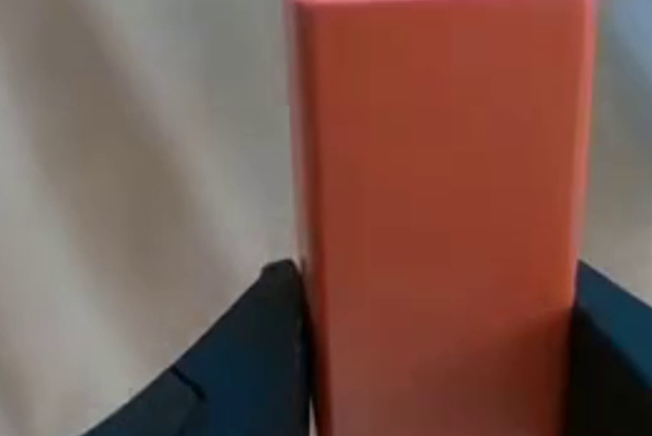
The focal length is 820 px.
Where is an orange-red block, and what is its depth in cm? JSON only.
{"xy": [436, 182], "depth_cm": 8.3}
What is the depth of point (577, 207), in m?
0.09
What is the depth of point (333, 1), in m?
0.08
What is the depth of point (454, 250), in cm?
8.5
